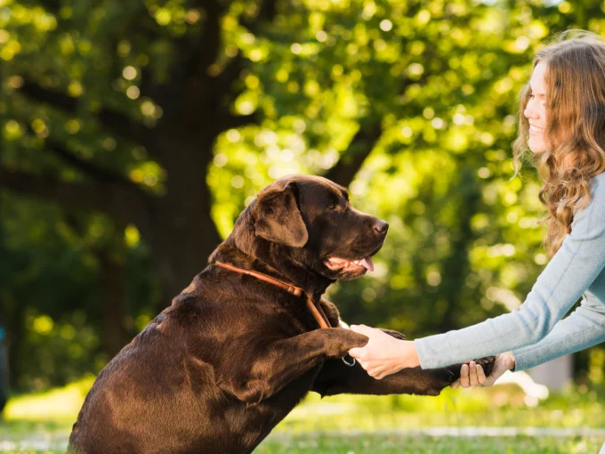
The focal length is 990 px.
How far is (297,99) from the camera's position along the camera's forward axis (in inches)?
525

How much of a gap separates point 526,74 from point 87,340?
2409 centimetres

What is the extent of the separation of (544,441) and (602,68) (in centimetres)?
493

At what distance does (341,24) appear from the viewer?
43.0 feet

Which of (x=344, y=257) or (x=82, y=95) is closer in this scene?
(x=344, y=257)

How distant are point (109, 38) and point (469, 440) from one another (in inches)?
360

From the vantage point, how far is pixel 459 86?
13.1 m

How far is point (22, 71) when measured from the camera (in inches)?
606

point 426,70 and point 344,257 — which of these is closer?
point 344,257

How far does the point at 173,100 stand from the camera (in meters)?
16.9

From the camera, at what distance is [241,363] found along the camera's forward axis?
367 centimetres

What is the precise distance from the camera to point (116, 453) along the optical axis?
12.6 ft

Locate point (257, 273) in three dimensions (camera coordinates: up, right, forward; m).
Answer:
(-0.18, -0.18, 3.91)

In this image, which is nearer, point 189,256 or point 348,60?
point 348,60

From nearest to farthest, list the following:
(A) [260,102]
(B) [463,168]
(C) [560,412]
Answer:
(C) [560,412] → (A) [260,102] → (B) [463,168]

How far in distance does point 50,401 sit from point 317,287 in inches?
757

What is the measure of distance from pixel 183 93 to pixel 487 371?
43.9 ft

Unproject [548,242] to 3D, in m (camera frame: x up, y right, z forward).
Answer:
(-0.06, 0.99, 3.95)

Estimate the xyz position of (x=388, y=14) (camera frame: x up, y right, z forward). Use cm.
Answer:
(275, 111, 1286)

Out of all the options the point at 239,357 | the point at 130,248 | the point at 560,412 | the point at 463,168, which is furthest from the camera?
the point at 130,248

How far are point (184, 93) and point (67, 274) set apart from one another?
14.1 meters

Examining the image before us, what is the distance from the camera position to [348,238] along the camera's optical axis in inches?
166

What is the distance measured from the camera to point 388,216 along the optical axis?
2780 centimetres
